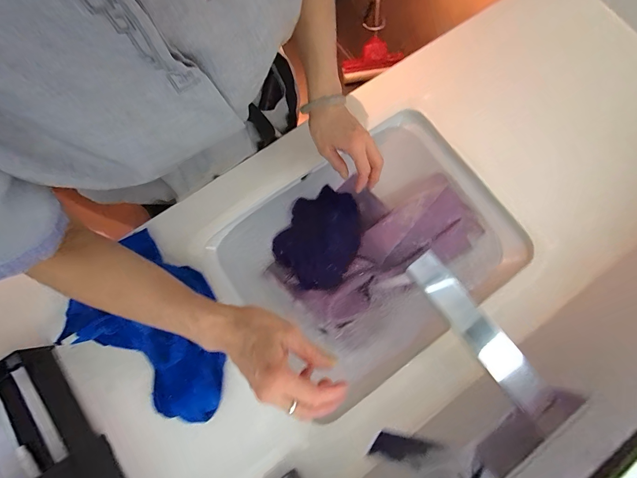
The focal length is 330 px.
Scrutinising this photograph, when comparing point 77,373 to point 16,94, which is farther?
point 77,373

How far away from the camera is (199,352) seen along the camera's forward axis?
46.5 centimetres

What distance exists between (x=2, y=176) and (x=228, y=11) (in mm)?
198

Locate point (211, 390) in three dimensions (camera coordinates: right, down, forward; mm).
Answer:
(-145, 206, 453)

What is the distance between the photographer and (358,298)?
589 mm

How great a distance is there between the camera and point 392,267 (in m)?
0.60

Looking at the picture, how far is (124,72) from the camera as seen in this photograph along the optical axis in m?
0.23

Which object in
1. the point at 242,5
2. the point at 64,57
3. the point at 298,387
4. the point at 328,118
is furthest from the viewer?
the point at 328,118

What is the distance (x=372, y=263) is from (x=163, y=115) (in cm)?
42.8

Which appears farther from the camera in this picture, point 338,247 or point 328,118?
point 338,247

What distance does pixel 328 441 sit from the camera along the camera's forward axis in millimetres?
506

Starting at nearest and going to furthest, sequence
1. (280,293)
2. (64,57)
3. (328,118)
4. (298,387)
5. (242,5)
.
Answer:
(64,57)
(242,5)
(298,387)
(328,118)
(280,293)

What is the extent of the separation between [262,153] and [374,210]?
236 mm

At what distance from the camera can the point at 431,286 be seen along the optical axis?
0.37m

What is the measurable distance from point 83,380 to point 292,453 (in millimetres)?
328

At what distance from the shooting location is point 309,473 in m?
0.48

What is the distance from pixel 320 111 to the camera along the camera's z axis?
18.19 inches

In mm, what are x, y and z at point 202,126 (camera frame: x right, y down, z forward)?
(-108, -105, 309)

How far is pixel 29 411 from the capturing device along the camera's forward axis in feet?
1.49

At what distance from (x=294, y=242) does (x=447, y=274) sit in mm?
309

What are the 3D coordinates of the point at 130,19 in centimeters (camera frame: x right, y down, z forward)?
(-10.0, -11.8, 17.7)

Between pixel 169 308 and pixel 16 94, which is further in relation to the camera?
pixel 169 308

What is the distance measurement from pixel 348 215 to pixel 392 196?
0.09m
